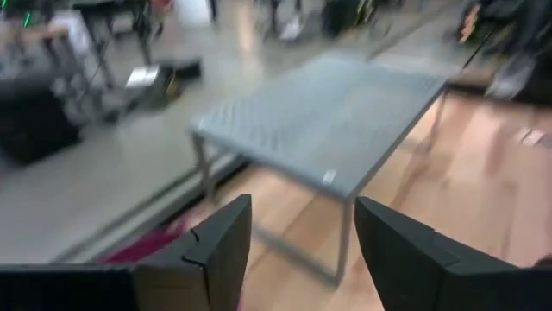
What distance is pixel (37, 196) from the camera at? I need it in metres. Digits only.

1.913

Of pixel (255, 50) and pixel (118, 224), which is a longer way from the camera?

pixel (255, 50)

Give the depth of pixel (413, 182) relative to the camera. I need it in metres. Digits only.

0.354

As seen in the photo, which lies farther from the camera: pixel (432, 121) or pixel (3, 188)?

pixel (3, 188)

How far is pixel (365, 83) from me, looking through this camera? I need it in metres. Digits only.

0.353

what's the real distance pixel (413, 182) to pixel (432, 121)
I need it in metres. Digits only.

0.151

